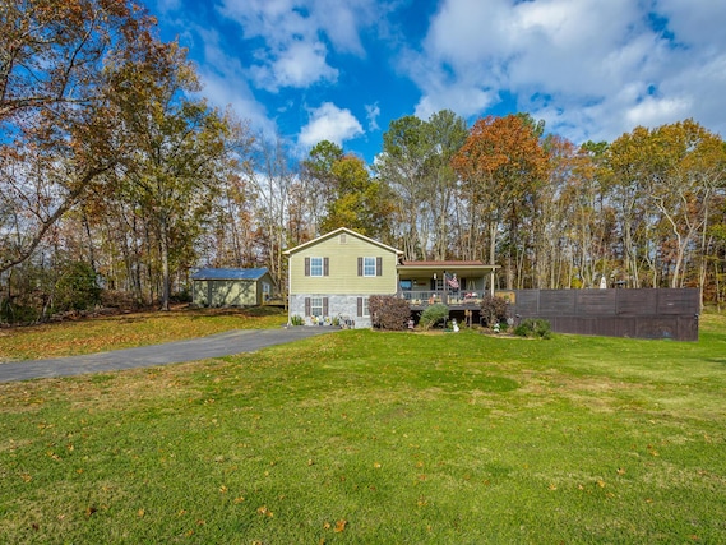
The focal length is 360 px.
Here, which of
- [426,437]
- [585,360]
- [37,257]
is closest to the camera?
[426,437]

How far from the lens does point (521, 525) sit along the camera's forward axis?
2804 mm

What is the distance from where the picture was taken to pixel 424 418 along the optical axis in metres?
5.26

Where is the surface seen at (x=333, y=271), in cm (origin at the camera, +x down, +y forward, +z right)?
(-8, 1985, -157)

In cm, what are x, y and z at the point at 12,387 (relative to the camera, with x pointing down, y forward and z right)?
(220, 719, -671)

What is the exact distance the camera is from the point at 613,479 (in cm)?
344

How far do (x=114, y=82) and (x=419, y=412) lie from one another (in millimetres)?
19425

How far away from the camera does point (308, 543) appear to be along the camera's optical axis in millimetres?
2688

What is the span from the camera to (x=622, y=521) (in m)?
2.81

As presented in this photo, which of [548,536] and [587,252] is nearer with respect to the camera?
[548,536]

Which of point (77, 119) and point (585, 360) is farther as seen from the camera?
point (77, 119)

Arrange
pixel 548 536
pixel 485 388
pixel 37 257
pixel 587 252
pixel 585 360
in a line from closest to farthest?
pixel 548 536 < pixel 485 388 < pixel 585 360 < pixel 37 257 < pixel 587 252

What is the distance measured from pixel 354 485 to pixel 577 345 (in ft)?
41.6

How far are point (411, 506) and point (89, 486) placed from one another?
299 cm

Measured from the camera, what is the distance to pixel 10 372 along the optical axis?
8.56 metres

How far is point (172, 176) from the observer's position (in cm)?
2236

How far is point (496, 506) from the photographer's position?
10.00ft

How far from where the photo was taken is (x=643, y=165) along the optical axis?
2512 cm

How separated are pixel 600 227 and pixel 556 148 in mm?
9108

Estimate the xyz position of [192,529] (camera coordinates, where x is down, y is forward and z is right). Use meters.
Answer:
(1.99, 2.85, -1.32)

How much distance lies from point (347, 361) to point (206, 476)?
6442mm

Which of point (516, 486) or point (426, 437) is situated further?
point (426, 437)

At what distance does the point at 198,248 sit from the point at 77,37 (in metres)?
24.3
